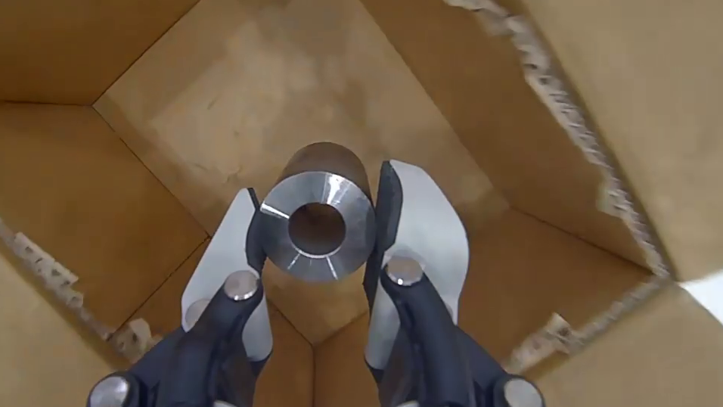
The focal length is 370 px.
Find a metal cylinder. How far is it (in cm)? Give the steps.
Pixel: (318, 229)
Opposite edges: (261, 212), (373, 212)
Apparent size = 373 − 261 = 112 px
Actual size ≈ 3.3 cm
Depth = focal length × actual size ÷ apparent size = 370 × 3.3 ÷ 112 = 10.9 cm
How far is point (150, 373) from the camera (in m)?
0.075
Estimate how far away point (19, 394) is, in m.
0.166
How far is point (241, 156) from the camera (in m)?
0.303
